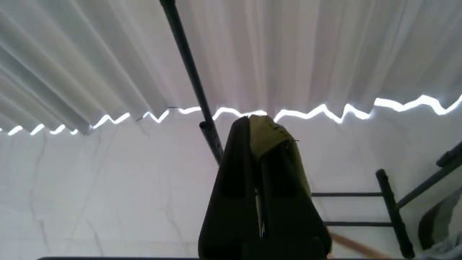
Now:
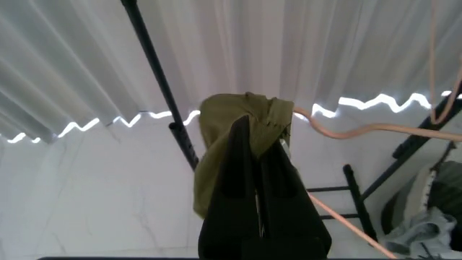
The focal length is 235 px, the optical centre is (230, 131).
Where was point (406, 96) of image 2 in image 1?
[452, 98]
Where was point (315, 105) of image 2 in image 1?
[347, 105]
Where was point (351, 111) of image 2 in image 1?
[387, 113]
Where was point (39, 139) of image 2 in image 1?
[77, 131]
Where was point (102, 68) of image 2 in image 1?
[135, 65]
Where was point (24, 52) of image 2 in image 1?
[66, 49]
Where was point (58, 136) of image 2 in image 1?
[93, 128]
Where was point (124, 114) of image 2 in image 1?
[153, 109]
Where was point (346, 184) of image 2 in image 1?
[379, 190]
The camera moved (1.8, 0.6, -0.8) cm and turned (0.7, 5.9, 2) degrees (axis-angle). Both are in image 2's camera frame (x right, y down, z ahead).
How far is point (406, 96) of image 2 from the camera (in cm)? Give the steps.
Match in image 1: (452, 98)
Lens distortion: small
With the camera's turn undone = (452, 98) rotated by (-0.7, -5.9, -2) degrees = (409, 97)
Disparity in x = 409 - 406 = 3 px, too small to triangulate
Estimated depth: about 143.7 cm
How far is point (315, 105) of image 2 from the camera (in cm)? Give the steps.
Match in image 1: (347, 105)
Lens distortion: small
With the camera's turn undone = (347, 105) rotated by (-0.7, -5.9, -2) degrees = (317, 106)
Disparity in x = 317 - 315 = 2 px, too small to triangulate
Estimated depth: about 149.7 cm
